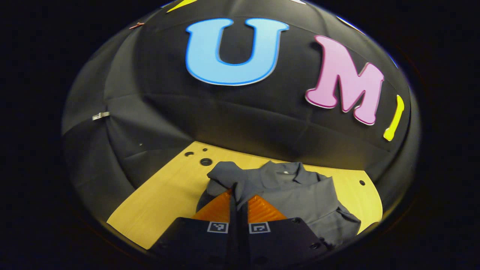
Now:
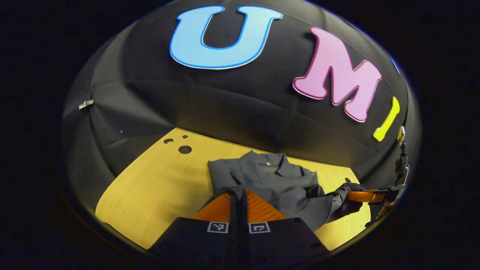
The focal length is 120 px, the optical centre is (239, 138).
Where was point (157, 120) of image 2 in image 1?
[176, 134]
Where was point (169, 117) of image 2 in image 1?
[188, 131]
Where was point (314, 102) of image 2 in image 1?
[326, 111]
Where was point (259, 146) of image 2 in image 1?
[276, 156]
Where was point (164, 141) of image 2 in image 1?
[185, 154]
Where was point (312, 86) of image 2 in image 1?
[324, 96]
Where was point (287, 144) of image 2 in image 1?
[303, 153]
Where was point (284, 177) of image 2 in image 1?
[301, 184]
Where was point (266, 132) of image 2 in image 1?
[283, 143]
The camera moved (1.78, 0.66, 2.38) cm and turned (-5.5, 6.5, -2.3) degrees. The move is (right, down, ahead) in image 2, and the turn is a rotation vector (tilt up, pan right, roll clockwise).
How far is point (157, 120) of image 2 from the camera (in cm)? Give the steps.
Same point in image 1: (176, 134)
Lens distortion: too large to triangulate
Depth ~ 45.8 cm
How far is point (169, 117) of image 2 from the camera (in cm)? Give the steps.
Same point in image 1: (188, 131)
Lens distortion: too large to triangulate
Depth ~ 44.9 cm
